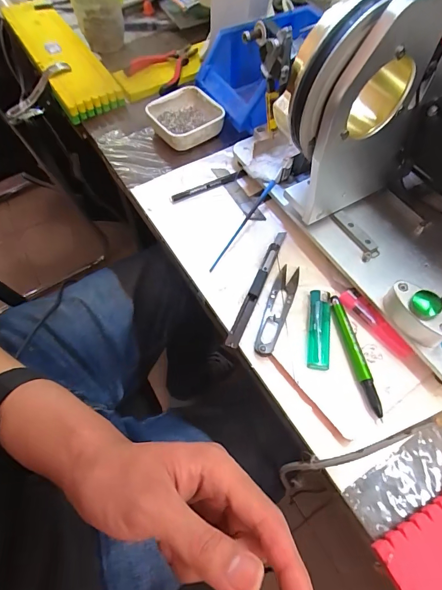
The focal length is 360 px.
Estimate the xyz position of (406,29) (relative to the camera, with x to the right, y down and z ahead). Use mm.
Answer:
(115, -165, 231)

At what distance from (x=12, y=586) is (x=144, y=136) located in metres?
0.49

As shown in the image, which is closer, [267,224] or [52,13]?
[267,224]

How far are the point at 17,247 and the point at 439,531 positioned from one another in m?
1.72

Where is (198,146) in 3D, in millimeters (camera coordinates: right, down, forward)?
(-29, -187, 465)

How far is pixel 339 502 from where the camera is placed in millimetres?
828

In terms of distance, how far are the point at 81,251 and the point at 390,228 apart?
55.80 inches

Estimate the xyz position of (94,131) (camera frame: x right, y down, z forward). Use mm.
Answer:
(-169, -218, 489)

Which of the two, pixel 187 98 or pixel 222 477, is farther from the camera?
pixel 187 98

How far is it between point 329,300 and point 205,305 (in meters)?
0.12

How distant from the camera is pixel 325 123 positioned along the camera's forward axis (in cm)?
27.5

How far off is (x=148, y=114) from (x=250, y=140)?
0.14 m

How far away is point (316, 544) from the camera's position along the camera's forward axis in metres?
0.84

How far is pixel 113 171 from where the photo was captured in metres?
0.46

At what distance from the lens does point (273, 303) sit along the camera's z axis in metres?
0.36

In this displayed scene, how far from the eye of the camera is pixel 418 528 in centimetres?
25.3

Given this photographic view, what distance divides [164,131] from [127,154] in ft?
0.18

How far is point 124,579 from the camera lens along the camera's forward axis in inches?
13.06

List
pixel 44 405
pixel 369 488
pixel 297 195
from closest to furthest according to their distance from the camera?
pixel 44 405
pixel 369 488
pixel 297 195

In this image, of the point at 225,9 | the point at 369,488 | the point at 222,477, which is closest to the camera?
the point at 222,477

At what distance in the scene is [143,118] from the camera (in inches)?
19.83

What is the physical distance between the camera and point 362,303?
346 millimetres

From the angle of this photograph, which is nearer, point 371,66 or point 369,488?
point 371,66
